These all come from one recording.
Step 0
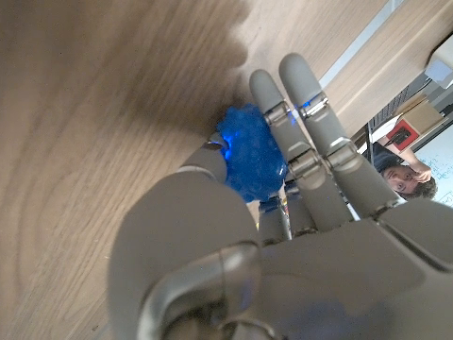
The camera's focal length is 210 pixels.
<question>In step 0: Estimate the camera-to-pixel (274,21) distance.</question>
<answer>11.5 cm, roughly.</answer>
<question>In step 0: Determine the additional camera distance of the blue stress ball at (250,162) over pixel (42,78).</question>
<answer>3.2 cm.</answer>
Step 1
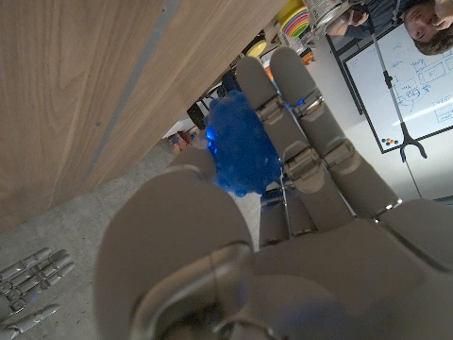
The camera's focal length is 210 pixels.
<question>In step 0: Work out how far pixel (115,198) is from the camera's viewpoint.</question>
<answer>Estimated at 15.7 cm.</answer>
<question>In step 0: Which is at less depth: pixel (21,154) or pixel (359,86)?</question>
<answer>Pixel (21,154) is nearer.</answer>
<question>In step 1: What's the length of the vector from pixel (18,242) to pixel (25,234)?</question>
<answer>Around 2.7 cm, point to point.</answer>
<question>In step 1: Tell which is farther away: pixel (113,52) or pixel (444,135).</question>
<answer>Probably pixel (444,135).</answer>
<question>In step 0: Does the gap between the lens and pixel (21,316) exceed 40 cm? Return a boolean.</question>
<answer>false</answer>
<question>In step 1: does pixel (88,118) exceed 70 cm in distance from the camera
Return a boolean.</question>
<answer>false</answer>
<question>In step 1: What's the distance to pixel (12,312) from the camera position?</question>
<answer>45.2 cm, roughly.</answer>
